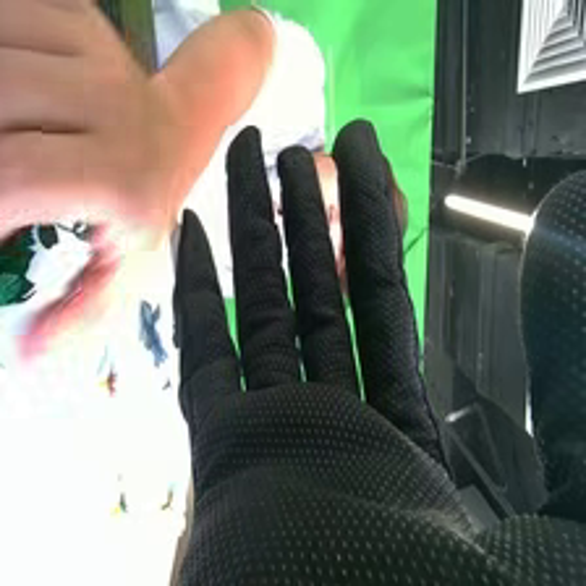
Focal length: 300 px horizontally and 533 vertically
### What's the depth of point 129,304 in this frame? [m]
0.289 m

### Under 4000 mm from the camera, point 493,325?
Yes

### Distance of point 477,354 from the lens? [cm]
275.9 cm

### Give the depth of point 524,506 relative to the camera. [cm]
275.8 cm

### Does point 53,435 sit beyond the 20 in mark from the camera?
No

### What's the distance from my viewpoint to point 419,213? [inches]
62.9 in

